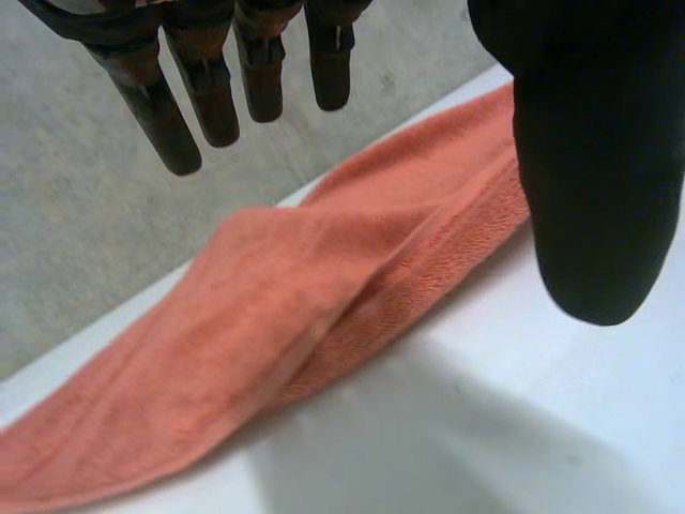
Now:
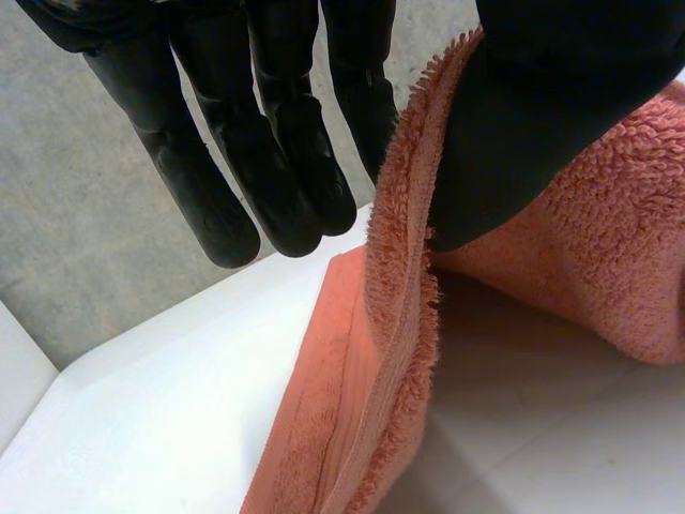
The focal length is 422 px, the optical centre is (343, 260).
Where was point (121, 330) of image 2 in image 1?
[20, 365]
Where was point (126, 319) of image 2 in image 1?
[25, 352]
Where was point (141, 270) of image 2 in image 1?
[37, 293]
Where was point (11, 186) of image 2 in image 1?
out of view
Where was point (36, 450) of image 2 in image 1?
out of view
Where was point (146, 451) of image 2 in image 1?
out of view
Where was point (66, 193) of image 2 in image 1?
out of view
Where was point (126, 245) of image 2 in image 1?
[13, 266]
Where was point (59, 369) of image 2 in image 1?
out of view
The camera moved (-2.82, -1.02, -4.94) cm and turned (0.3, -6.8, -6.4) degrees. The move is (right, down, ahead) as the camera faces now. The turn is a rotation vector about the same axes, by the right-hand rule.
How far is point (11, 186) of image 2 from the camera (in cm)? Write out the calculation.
Same point in image 1: out of view, so can't triangulate
Depth by eye: about 56.0 cm
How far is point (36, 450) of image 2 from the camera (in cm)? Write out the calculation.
Same point in image 1: out of view, so can't triangulate
Depth by eye: about 40.2 cm
